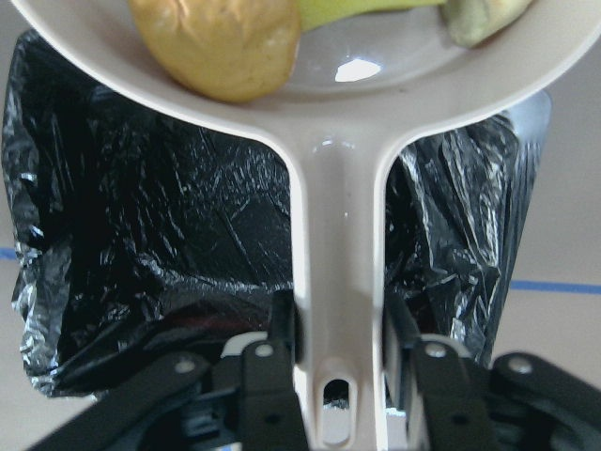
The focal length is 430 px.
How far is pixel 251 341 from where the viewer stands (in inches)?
4.57

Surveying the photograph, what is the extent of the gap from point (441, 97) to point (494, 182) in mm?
160

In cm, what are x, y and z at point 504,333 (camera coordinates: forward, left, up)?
(42.7, -19.7, -10.7)

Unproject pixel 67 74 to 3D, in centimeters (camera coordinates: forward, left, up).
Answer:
(28.7, 15.7, 9.9)

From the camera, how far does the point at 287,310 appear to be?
0.14 metres

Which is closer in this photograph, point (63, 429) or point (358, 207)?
point (63, 429)

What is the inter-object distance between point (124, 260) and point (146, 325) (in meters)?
0.06

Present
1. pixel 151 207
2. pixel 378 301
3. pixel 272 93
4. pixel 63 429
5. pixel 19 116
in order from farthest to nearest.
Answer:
pixel 151 207, pixel 19 116, pixel 272 93, pixel 378 301, pixel 63 429

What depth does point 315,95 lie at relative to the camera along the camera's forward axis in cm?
17.5

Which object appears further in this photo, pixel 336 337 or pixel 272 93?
pixel 272 93

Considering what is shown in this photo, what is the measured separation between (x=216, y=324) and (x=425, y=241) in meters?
0.19

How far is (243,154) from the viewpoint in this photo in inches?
13.66

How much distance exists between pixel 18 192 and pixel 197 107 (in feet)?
0.67

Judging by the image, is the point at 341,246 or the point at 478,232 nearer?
the point at 341,246

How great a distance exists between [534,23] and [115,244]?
0.30 metres

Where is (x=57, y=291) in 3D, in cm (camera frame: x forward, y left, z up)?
(30.2, 17.2, -4.7)

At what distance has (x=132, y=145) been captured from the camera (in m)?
0.33

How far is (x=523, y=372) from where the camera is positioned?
0.330ft

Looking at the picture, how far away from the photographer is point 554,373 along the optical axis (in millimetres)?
100

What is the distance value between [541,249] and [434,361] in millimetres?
364

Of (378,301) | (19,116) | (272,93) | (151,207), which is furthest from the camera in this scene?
(151,207)

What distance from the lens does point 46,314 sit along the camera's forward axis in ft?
0.99

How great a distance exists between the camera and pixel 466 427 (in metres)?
0.08
